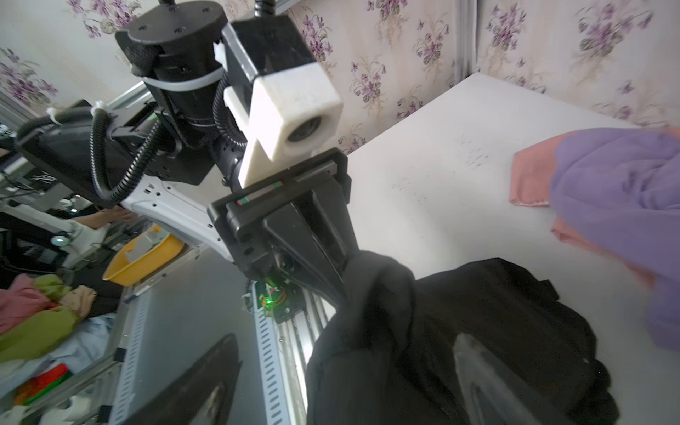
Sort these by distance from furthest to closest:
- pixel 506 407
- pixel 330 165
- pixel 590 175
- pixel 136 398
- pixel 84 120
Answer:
pixel 136 398 > pixel 590 175 > pixel 84 120 > pixel 330 165 > pixel 506 407

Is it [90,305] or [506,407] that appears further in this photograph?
[90,305]

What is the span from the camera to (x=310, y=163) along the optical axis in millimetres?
171

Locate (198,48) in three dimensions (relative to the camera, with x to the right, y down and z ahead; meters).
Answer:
(-0.086, -0.089, 0.140)

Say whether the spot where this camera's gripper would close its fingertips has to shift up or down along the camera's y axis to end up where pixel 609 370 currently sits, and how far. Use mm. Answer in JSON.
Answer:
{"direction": "down", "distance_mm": 137}

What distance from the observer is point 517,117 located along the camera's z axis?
1.925 feet

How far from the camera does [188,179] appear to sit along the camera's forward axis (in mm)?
222

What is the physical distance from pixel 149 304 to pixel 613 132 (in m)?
1.129

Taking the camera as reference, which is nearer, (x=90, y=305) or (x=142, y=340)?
(x=142, y=340)

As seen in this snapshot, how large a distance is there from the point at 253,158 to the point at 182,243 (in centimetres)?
79.1

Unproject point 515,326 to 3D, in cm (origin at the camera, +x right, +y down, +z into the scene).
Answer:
(21.0, 13.3, 29.2)

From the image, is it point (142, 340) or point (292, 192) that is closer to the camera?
point (292, 192)

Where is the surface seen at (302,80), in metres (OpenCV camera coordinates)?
(-0.016, -0.047, 0.092)

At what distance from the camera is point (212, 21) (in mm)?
143

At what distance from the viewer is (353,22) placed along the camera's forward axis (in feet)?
2.009

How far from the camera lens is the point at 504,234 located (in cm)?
43.7

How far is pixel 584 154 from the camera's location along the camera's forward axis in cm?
40.2

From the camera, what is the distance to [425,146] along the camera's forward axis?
0.646 m

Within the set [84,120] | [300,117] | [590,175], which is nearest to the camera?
[300,117]

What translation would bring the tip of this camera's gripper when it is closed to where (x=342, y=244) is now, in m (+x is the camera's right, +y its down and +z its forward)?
(0.000, -0.031, 0.051)

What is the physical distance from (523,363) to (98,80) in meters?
0.840

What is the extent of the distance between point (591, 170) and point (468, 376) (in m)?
0.460

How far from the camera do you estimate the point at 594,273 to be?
1.168 ft

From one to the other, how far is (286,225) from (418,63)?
0.785 meters

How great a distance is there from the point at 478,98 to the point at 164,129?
0.757 metres

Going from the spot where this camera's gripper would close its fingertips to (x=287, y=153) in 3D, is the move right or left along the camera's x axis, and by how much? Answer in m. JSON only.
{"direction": "left", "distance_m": 0.024}

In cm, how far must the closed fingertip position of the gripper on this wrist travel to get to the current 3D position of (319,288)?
6.4
